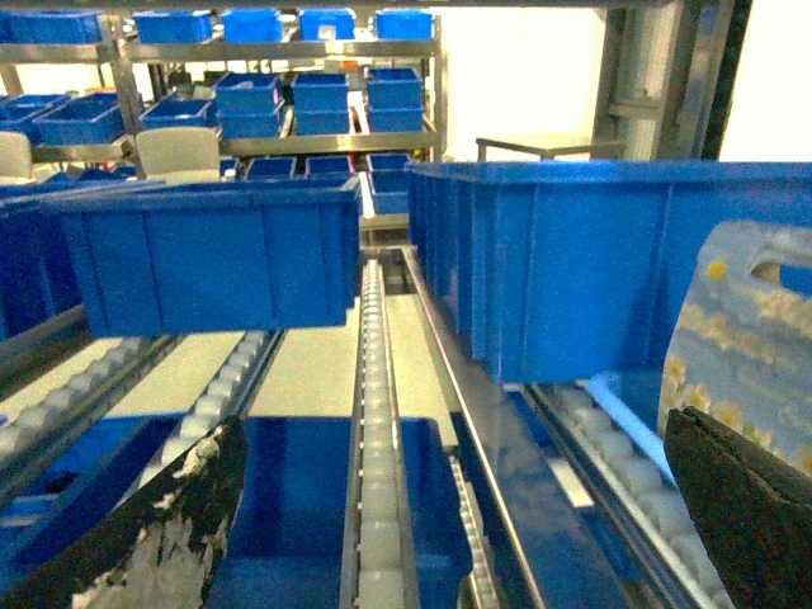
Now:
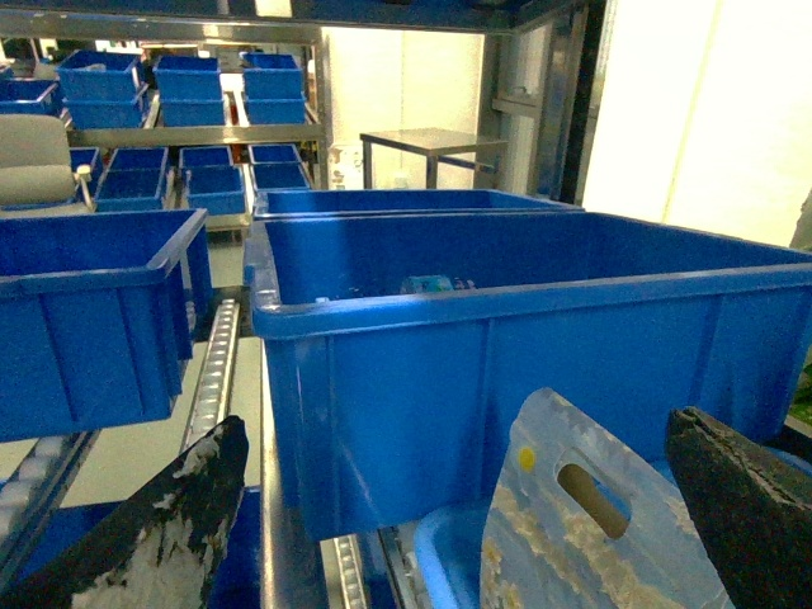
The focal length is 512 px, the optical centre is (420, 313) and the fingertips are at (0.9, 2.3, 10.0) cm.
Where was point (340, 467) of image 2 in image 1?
[532, 312]
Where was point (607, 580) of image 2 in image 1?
[805, 328]
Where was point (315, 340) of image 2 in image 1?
[521, 190]
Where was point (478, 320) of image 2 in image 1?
[660, 184]
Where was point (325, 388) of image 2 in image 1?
[525, 234]
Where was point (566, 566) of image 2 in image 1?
[759, 345]
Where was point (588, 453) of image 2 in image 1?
[783, 247]
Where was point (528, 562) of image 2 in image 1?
[716, 359]
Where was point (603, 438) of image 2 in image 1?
[797, 233]
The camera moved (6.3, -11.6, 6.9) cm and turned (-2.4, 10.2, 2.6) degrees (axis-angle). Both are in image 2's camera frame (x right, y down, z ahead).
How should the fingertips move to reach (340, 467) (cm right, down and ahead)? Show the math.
Match in image 1: (532, 312)
Lens distortion: small
With the camera's turn undone = (532, 312) rotated by (2.4, -10.2, -2.6) degrees = (439, 288)
Shift in y = 288 - 467 = -179 px
Pixels from centre = 288 - 313 = -25 px
Depth = (focal length × move down - pixels from centre × move ahead) / shift = (512 × (-11.6) - (-25) × 6.9) / (-179) = (-5939.2 - (-172.5)) / (-179) = -5766.7 / (-179) = 32.2 cm
Right of the camera = (x - centre x) × depth / focal length = (340 - 420) × 32.2 / 512 = -5.0 cm
Down from the camera = (y - centre y) × depth / focal length = (467 - 313) × 32.2 / 512 = 9.7 cm
From the fingertips = (right, down, depth) - fingertips = (-5.0, 9.7, 32.2) - (0.9, 2.3, 10.0) = (-5.9, 7.4, 22.2) cm
Between the fingers? no
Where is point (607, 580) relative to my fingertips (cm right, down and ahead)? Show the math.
Match in image 1: (805, 328)
Lens distortion: small
With the camera's turn undone = (805, 328) rotated by (2.4, -10.2, -2.6) degrees = (678, 292)
Shift in y = 292 - 580 = -288 px
Pixels from centre = 292 - 313 = -21 px
Depth = (focal length × move down - pixels from centre × move ahead) / shift = (512 × (-11.6) - (-21) × 6.9) / (-288) = (-5939.2 - (-144.9)) / (-288) = -5794.3 / (-288) = 20.1 cm
Right of the camera ≈ 7.4 cm
Down from the camera ≈ 10.7 cm
From the fingertips = (right, down, depth) - fingertips = (7.4, 10.7, 20.1) - (0.9, 2.3, 10.0) = (6.5, 8.4, 10.1) cm
Between the fingers? no
